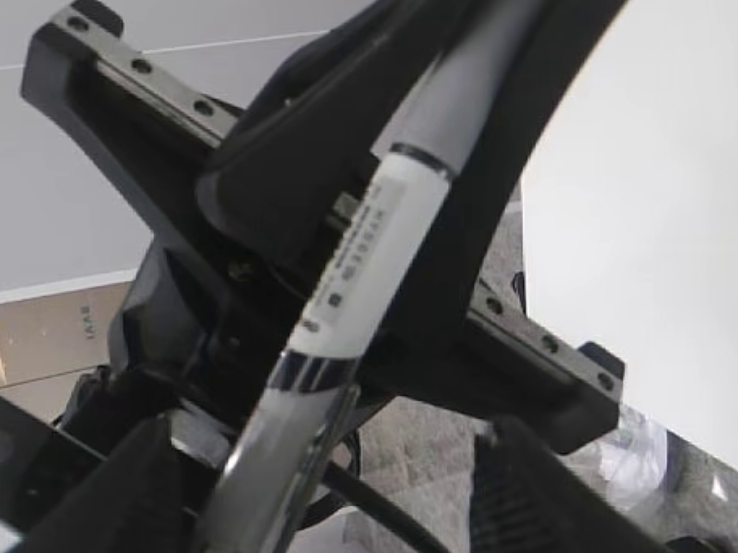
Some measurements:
the spot at pixel column 211, row 73 range from camera = 1083 mm
the spot at pixel column 531, row 202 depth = 524 mm
estimated depth of the spot at pixel column 560, row 443 = 180 mm
